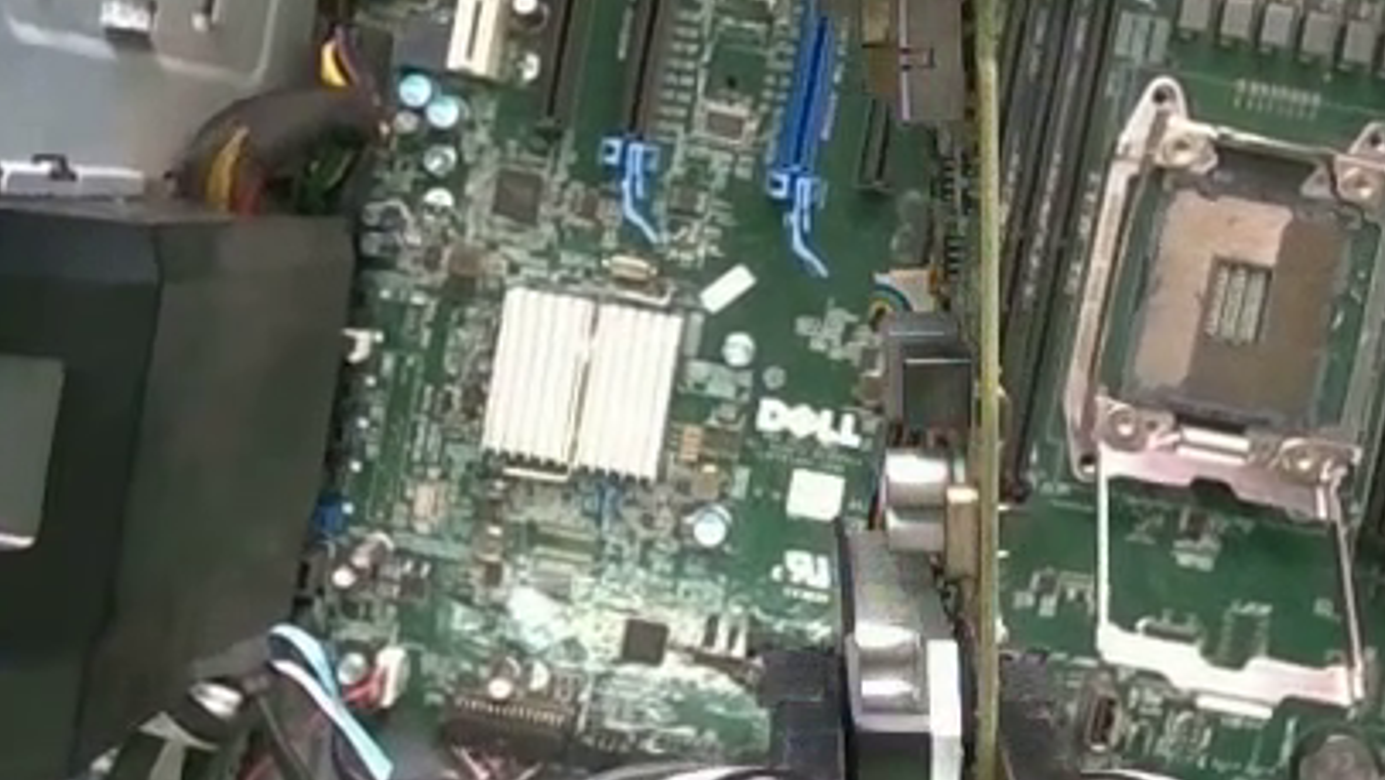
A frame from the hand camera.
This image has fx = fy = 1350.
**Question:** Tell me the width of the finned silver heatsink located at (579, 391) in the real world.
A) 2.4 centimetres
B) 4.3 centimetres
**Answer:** B

